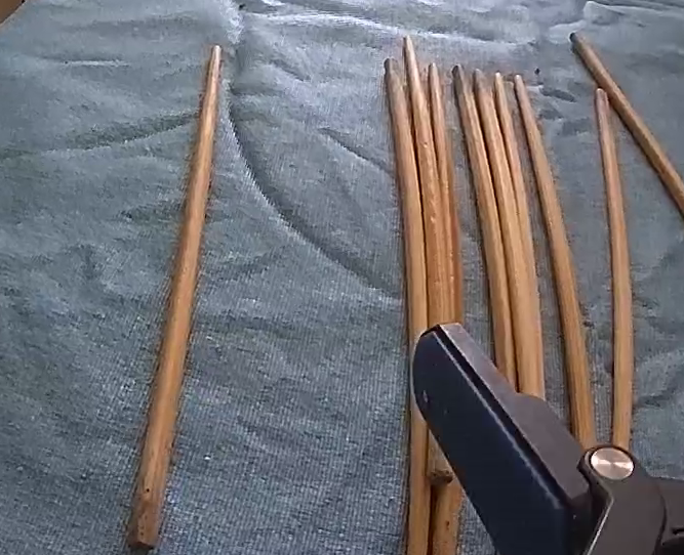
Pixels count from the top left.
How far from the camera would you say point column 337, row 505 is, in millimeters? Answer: 173 mm
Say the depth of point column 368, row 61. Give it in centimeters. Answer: 31.3 cm
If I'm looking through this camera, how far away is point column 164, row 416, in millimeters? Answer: 179 mm
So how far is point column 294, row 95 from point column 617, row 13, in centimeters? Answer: 25.9 cm
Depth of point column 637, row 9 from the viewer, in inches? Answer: 15.6 in
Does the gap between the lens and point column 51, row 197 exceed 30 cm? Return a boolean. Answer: false
